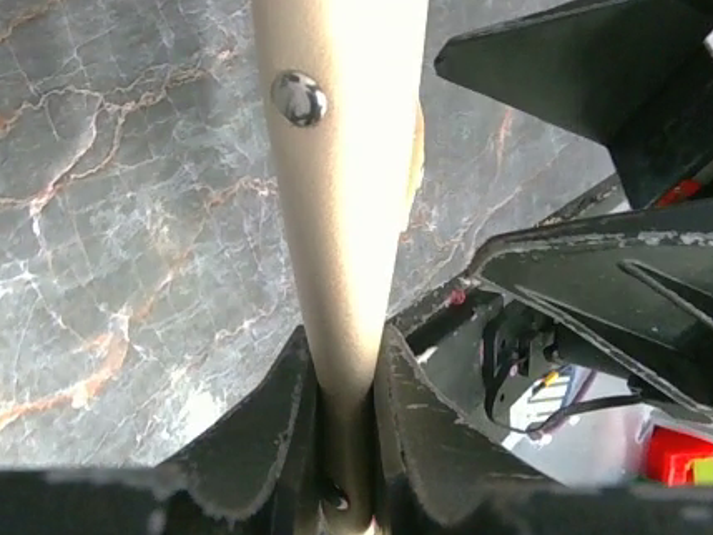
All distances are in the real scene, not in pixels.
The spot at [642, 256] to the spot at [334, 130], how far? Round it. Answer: 12 cm.
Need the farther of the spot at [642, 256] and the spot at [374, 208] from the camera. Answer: The spot at [642, 256].
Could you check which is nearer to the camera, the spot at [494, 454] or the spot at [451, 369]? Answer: The spot at [494, 454].
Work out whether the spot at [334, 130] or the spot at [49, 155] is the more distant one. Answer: The spot at [49, 155].
